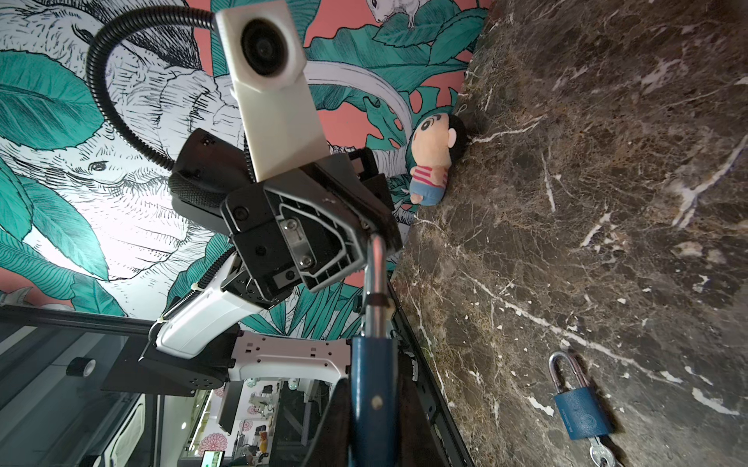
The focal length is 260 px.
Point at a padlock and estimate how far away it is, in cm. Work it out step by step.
Pixel: (583, 415)
Edge pixels: (556, 405), (591, 388)
Apparent span = √((591 - 556)² + (405 - 388)²) = 39 px
Physical span ≈ 3.6 cm
Distance = focal length × physical span / apparent span = 260 × 3.6 / 39 = 24.0 cm
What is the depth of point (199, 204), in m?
0.209
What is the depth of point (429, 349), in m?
0.503
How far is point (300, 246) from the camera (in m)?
0.148
